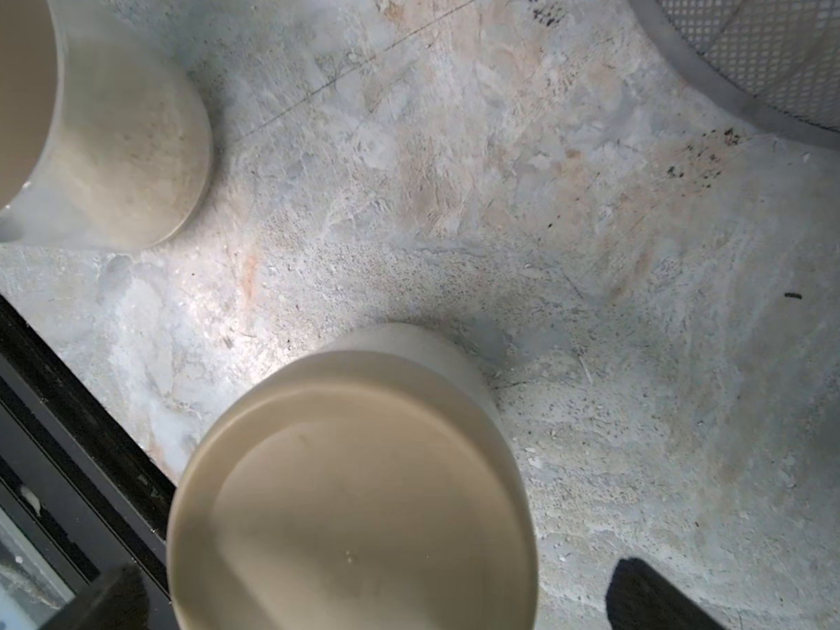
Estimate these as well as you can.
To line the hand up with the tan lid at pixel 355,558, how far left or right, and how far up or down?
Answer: 4 mm to the left, 4 mm up.
